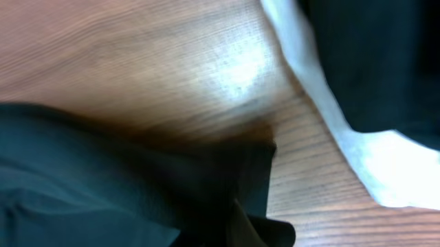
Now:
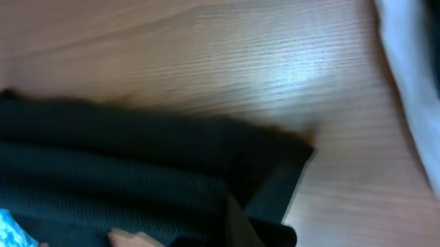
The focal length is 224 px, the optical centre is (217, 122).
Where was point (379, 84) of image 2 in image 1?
[295, 95]
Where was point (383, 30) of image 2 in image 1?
[280, 48]
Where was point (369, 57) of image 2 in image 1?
[282, 69]
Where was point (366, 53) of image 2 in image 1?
[278, 65]
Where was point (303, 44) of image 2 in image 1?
[217, 65]
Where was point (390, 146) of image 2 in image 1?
[320, 152]
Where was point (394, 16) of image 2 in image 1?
[284, 35]
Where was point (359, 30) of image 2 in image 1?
[267, 44]
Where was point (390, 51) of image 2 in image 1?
[291, 67]
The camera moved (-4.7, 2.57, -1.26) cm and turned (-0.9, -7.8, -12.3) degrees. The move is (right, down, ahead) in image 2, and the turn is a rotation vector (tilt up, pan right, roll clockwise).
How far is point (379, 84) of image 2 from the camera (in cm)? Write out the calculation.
Match in image 1: (295, 95)
Lens distortion: small
With the camera's turn undone = (295, 95) rotated by (0.9, 7.8, 12.3) degrees = (336, 111)
Parallax in x = 336 - 379 = -43 px
Pixels from centre = 336 - 217 = 119 px
Depth = (focal length × move right - pixels from centre × move ahead) / parallax = (224 × (-4.7) - 119 × (-1.26)) / (-43) = (-1052.8 - (-149.94)) / (-43) = -902.86 / (-43) = 21.0 cm
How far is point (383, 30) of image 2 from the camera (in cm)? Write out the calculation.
Match in image 1: (280, 48)
Lens distortion: small
With the camera's turn undone = (280, 48) rotated by (0.9, 7.8, 12.3) degrees = (331, 59)
Parallax in x = 331 - 383 = -52 px
Pixels from centre = 331 - 217 = 114 px
Depth = (focal length × move right - pixels from centre × move ahead) / parallax = (224 × (-4.7) - 114 × (-1.26)) / (-52) = (-1052.8 - (-143.64)) / (-52) = -909.16 / (-52) = 17.5 cm
